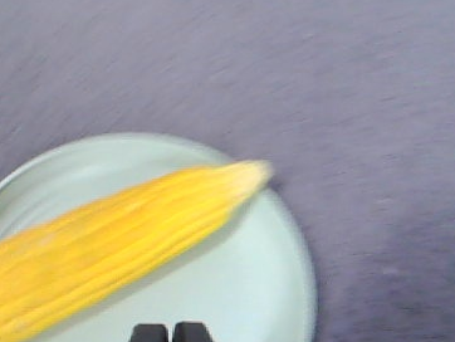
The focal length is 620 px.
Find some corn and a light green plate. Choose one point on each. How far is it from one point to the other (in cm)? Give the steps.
Corn: pixel (48, 272), depth ≈ 30.0 cm
Light green plate: pixel (245, 283), depth ≈ 34.1 cm
Difference across the image ≈ 10.0 cm
Depth difference = 34.1 − 30.0 = 4.1 cm
Straight-line distance = √(difference across the image² + depth difference²) = √(10.0² + 4.1²) = 10.8 cm
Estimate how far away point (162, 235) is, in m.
0.319
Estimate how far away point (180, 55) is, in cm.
44.8
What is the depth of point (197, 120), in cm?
41.6
